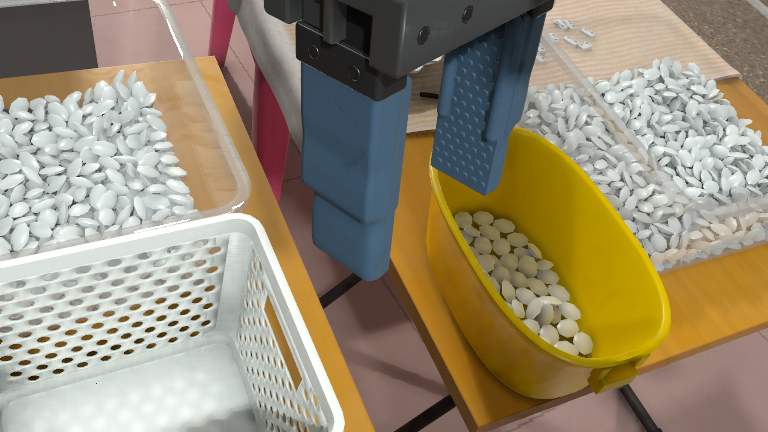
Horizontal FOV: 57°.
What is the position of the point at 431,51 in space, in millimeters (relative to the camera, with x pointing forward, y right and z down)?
(173, 12, -40)

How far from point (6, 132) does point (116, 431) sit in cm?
27.3

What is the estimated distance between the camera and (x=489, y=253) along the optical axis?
63.6cm

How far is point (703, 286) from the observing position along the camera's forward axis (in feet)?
2.17

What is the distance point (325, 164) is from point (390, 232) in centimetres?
3.2

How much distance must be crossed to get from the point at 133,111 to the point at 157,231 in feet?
0.75

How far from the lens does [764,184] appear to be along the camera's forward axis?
0.71 meters

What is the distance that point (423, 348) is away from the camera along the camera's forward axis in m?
1.17

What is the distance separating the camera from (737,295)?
2.168ft

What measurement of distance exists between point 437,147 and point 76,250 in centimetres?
24.3

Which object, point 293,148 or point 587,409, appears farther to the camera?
point 293,148

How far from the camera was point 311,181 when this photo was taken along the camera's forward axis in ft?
0.72

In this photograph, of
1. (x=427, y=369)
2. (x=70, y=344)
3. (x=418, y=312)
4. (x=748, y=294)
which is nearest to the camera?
(x=70, y=344)

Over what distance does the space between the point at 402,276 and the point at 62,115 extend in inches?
12.70

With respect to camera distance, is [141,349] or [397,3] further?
[141,349]

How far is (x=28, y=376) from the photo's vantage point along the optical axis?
464 millimetres

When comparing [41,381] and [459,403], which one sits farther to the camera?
[459,403]

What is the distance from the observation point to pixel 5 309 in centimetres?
41.5

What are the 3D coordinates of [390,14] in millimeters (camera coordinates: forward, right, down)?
(160, 1, -46)

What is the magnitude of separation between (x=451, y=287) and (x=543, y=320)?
0.09 meters

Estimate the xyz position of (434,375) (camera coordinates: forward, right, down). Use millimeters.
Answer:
(1142, 82, 258)

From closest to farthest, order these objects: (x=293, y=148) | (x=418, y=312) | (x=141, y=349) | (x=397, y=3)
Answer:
(x=397, y=3)
(x=141, y=349)
(x=418, y=312)
(x=293, y=148)

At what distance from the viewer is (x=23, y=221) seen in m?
0.53
